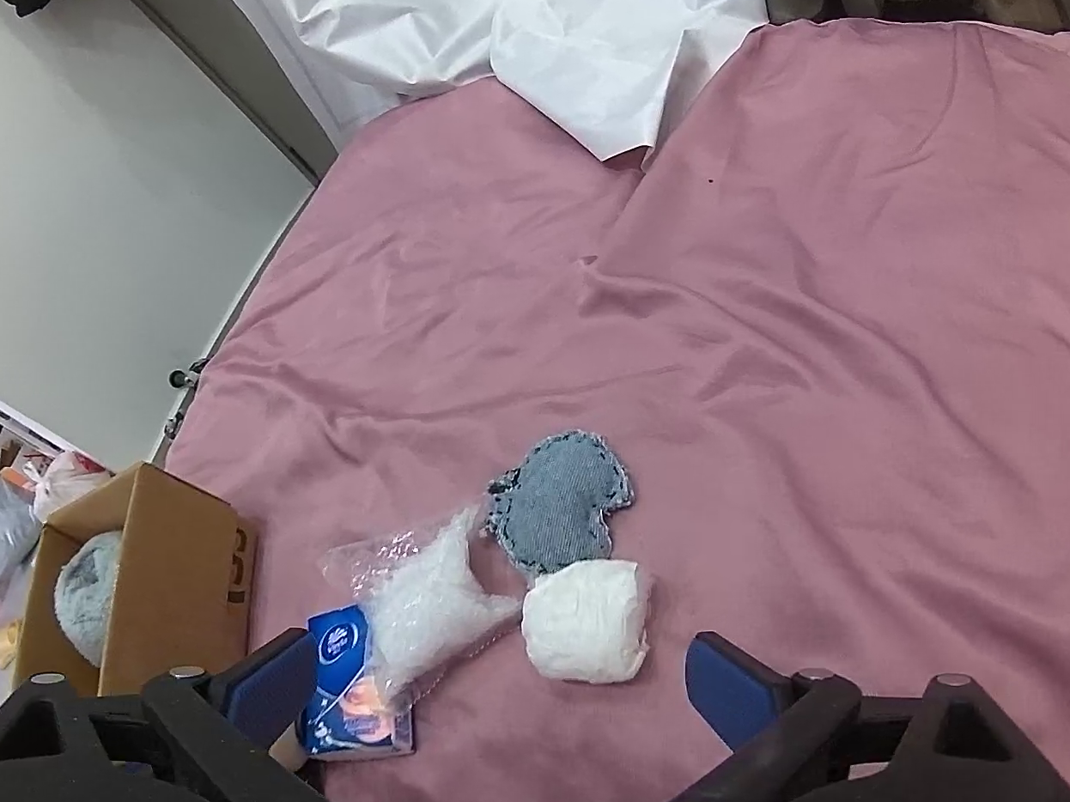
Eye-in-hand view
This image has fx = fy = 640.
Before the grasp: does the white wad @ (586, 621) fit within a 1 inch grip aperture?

no

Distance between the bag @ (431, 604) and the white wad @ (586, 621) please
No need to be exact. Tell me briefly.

It comes to 3 inches.

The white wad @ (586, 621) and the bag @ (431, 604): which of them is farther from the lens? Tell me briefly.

The bag.

